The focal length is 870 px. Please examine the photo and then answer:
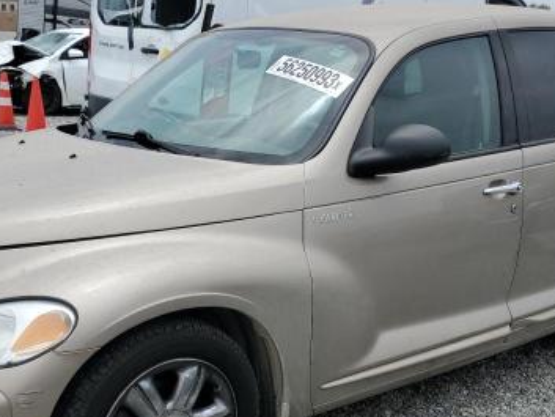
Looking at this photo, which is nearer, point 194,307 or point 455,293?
point 194,307

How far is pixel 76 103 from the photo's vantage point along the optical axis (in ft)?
45.4

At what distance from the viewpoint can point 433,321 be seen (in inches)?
137

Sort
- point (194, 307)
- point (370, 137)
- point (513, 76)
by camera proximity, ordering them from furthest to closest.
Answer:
point (513, 76), point (370, 137), point (194, 307)

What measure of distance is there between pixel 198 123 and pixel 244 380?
43.2 inches

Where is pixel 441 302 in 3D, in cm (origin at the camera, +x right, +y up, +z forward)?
(65, -38, 348)

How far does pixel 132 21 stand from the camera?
9.83 m

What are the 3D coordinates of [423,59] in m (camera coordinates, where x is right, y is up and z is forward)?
(0.58, 0.59, 3.56)

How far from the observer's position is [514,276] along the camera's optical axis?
378 centimetres

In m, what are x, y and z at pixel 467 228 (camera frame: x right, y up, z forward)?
(0.76, -0.08, 3.51)

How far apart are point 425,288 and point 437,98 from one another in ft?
2.57

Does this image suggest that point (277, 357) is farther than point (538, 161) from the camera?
No

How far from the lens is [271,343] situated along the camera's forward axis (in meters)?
2.92

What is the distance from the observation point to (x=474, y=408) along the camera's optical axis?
397 cm

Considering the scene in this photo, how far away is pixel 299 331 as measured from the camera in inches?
117

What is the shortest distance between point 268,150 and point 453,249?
2.86 feet

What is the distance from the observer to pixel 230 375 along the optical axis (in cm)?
281

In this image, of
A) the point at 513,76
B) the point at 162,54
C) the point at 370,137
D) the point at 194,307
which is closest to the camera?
the point at 194,307

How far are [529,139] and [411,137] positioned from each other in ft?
3.15

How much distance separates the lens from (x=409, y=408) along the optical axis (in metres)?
3.91

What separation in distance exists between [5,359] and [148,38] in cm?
760

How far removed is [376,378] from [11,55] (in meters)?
12.0

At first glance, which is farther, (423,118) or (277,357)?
(423,118)
